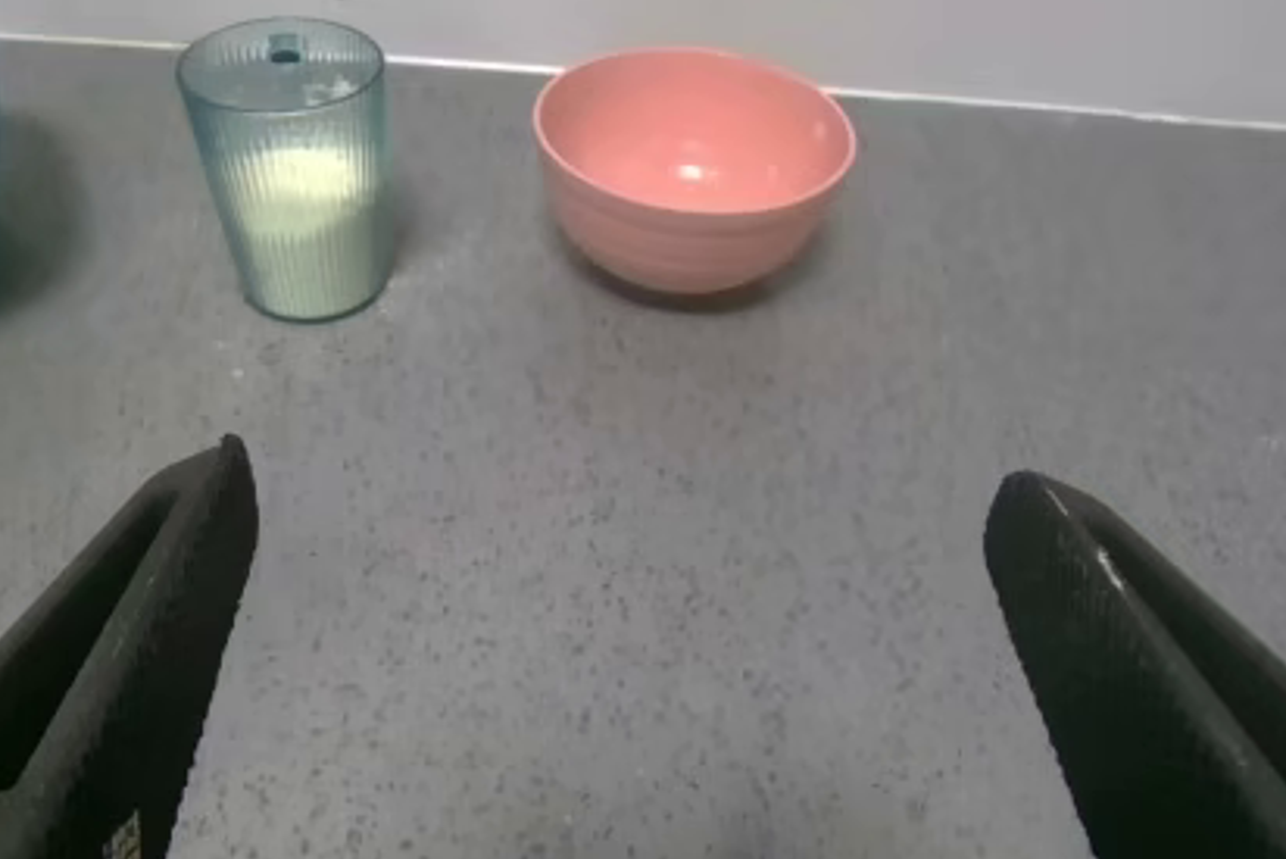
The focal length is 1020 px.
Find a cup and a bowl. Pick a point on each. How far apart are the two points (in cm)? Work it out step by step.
Cup: pixel (288, 170), depth ≈ 40.9 cm
Bowl: pixel (691, 167), depth ≈ 53.0 cm
Offset in the image plane ≈ 18.7 cm
Depth offset = 53.0 - 40.9 = 12.1 cm
Total distance = sqrt(offset in the image plane^2 + depth offset^2) = sqrt(18.7^2 + 12.1^2) = 22.3 cm
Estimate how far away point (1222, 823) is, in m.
0.080
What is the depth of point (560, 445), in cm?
43.1
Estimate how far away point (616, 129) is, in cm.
51.6
